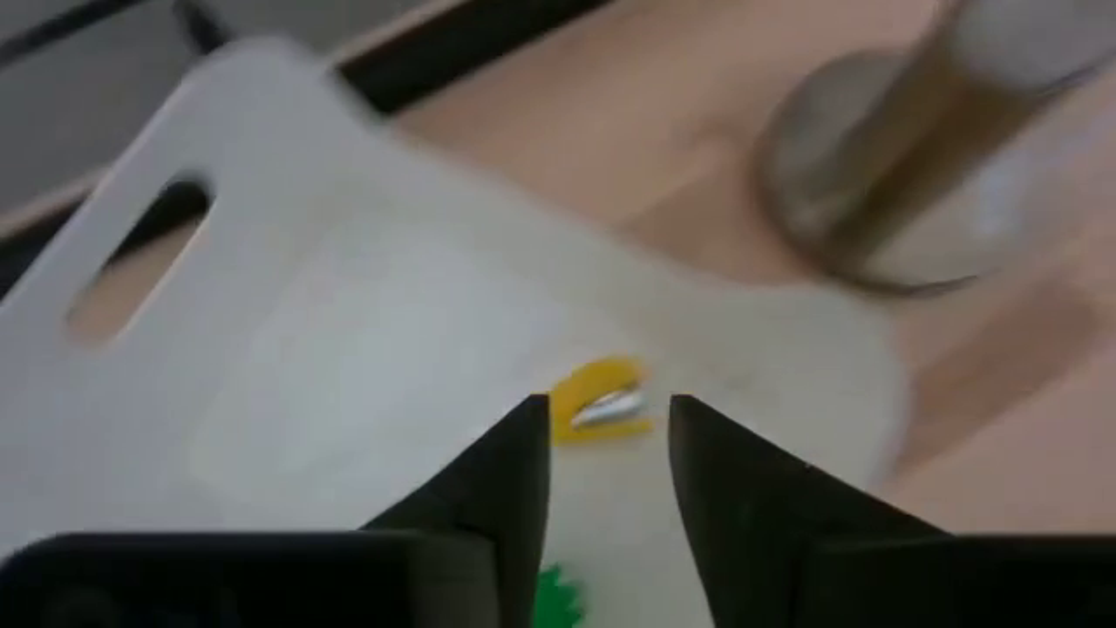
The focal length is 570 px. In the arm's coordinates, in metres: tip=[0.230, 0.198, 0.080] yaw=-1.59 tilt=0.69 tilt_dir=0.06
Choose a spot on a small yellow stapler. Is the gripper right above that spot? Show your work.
Small yellow stapler: pixel (598, 402)
Where the gripper would land: (609, 461)
Error right in the picture: about -0.003 m
Error up in the picture: about 0.020 m
Picture right, in the arm's axes = (cos(yaw), sin(yaw)) = (cos(-1.59), sin(-1.59)) = (-0.019, -1.000)
Picture up, in the arm's axes = (-sin(yaw), cos(yaw)) = (1.000, -0.019)
Move = error right * picture right + error up * picture up = -0.003 * (-0.019, -1.000) + 0.020 * (1.000, -0.019) = (0.020, 0.003) m
Goal = tip + move = (0.230, 0.198) + (0.020, 0.003) = (0.250, 0.201) m
Length of the move = sqrt(0.020^2 + 0.003^2) = 0.02022 m
Lined up (within 0.02 m)? 0.02022 >= 0.02, so no
